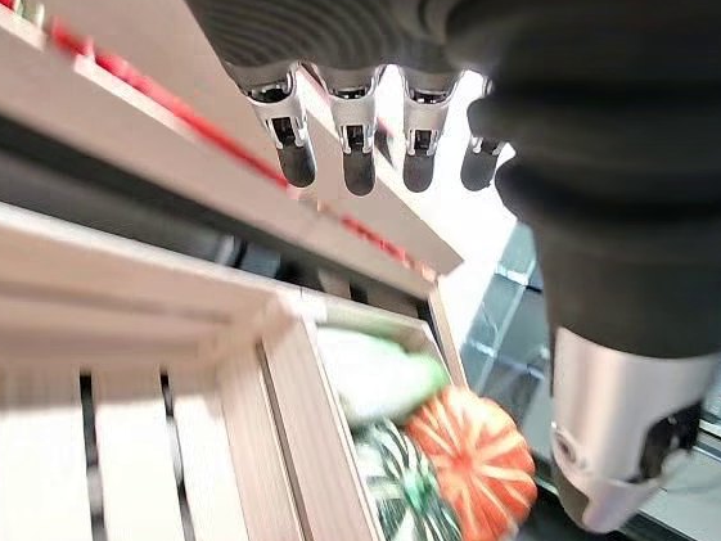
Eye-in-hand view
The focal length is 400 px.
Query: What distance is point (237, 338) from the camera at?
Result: 0.448m
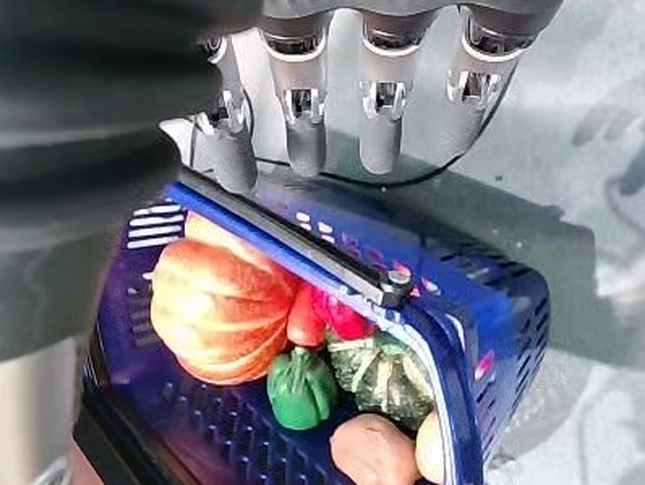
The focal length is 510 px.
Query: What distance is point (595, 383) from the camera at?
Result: 0.557m
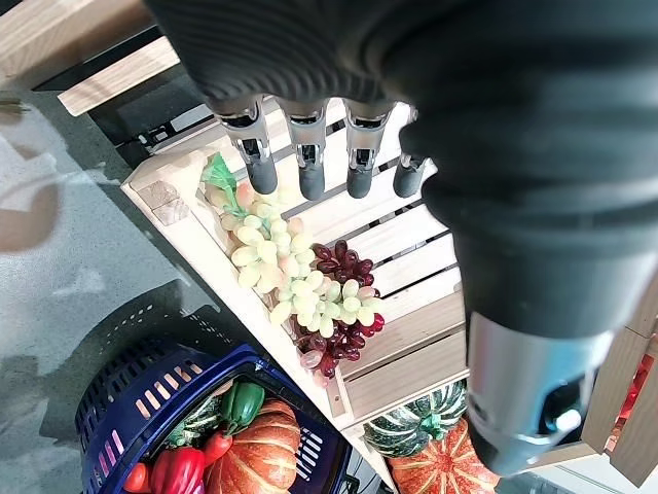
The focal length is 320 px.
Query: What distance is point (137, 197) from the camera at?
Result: 0.238m
